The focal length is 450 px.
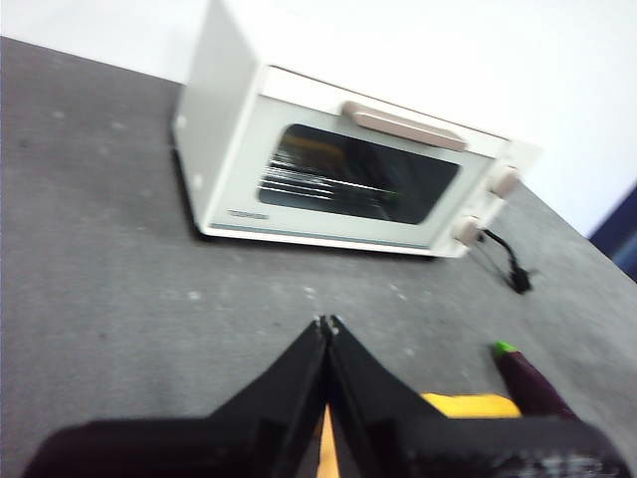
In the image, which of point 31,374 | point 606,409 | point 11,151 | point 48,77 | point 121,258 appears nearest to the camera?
point 31,374

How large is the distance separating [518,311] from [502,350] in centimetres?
14.0

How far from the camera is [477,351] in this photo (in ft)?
1.709

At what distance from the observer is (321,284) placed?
0.496 m

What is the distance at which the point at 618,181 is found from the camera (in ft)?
4.844

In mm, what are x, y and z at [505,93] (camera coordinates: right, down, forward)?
(403, -330, 1023)

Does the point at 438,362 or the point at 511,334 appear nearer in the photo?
the point at 438,362

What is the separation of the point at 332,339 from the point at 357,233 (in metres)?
0.411

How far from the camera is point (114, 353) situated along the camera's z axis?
13.05 inches

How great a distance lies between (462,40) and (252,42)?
65.6cm

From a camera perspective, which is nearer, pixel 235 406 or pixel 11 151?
pixel 235 406

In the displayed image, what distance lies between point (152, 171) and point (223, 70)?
6.87 inches

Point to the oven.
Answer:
(347, 173)

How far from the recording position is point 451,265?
656 mm

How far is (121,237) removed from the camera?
0.425m

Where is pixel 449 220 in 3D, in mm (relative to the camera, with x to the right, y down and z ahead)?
(153, -24, 560)

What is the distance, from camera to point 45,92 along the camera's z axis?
0.563 m

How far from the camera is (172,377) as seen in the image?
335 millimetres
